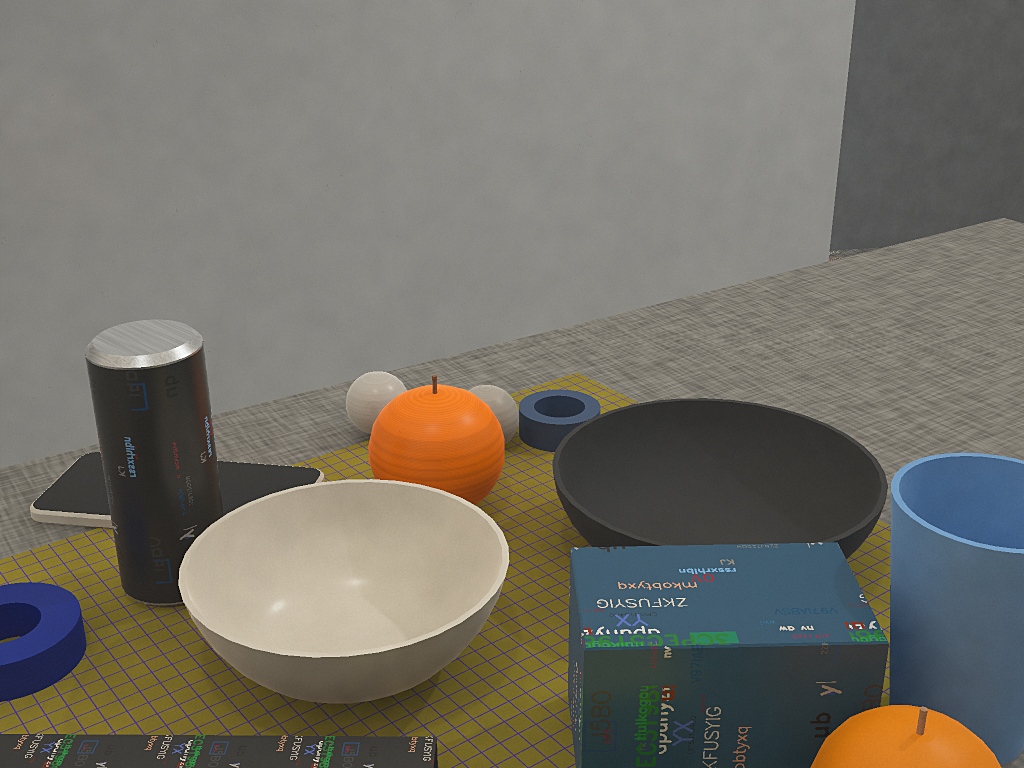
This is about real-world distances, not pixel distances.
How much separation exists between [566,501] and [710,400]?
5.50 inches

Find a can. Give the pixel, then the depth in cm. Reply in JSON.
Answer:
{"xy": [154, 449], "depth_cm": 56.8}

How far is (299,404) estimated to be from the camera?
2.697 ft

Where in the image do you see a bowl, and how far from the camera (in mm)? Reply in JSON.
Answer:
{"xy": [716, 477], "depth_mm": 698}

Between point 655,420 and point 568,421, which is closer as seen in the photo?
point 655,420

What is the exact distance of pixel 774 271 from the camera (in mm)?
1385

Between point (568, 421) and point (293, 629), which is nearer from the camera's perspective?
point (293, 629)

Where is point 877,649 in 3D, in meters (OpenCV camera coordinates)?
(0.134, 0.097, 0.453)

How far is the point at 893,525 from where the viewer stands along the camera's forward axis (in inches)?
19.22

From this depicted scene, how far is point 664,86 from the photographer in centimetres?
120.9

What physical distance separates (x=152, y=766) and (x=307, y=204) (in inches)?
25.48

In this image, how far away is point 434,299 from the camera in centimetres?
114.7

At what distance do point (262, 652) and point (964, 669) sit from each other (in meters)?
0.27

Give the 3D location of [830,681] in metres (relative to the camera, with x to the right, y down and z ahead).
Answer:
(0.118, 0.110, 0.459)

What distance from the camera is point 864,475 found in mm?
643

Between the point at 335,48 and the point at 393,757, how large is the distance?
68.6 centimetres

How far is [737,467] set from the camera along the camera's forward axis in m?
0.70

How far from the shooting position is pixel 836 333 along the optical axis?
932 millimetres

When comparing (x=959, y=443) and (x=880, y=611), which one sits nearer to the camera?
(x=880, y=611)
